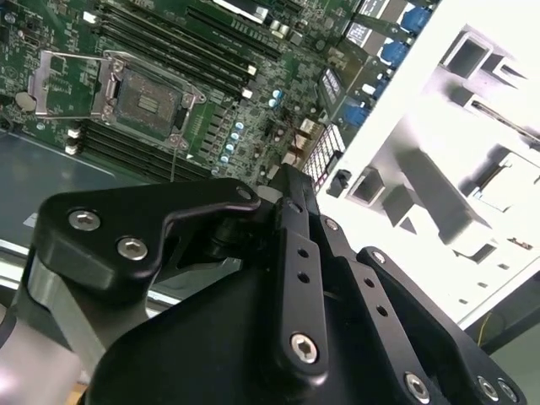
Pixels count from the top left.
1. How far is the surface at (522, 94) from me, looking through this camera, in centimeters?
33.1 cm.
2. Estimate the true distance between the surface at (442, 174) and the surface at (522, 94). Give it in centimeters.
11.8 cm.
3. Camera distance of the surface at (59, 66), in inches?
12.6 in.
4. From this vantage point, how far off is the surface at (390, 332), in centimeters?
7.6 cm.
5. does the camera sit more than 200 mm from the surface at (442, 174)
Yes.
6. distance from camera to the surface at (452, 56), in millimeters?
283 mm.
